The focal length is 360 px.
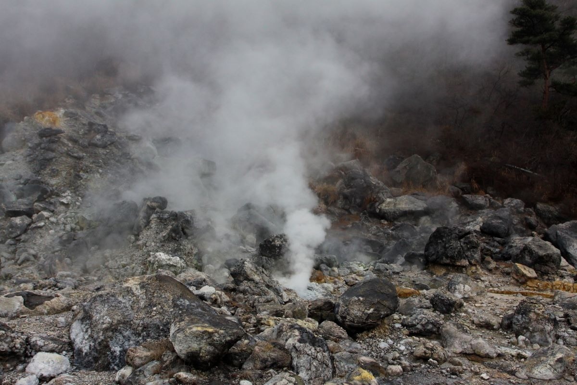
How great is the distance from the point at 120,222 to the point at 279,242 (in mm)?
3542

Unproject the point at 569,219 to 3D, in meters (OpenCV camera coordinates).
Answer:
(8.54, 0.81, 11.01)

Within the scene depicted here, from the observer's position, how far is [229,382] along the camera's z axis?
9.64ft

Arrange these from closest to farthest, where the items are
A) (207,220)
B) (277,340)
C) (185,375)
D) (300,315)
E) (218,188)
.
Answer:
(185,375), (277,340), (300,315), (207,220), (218,188)

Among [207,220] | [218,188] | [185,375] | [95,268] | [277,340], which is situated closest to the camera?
[185,375]

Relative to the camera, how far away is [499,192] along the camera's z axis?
12891 millimetres

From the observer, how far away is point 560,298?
5.49 m

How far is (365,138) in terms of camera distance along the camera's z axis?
53.5 feet

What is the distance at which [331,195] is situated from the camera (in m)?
12.7

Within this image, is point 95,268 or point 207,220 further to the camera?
point 207,220

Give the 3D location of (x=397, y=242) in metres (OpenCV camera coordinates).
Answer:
(2.77, 1.28, 9.22)

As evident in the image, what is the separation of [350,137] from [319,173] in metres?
3.42

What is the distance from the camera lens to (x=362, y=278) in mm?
7395

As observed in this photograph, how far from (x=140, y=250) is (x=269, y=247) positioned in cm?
263

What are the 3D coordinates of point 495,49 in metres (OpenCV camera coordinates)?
(11.11, -7.68, 19.44)

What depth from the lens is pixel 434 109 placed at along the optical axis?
17.9 metres

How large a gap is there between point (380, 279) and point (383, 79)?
16397 millimetres

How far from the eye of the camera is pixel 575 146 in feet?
42.2

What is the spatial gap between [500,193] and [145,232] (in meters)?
11.8

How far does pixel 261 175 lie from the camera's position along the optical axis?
11.5 m

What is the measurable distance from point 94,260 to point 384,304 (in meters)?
5.69

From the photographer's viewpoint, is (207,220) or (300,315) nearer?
(300,315)
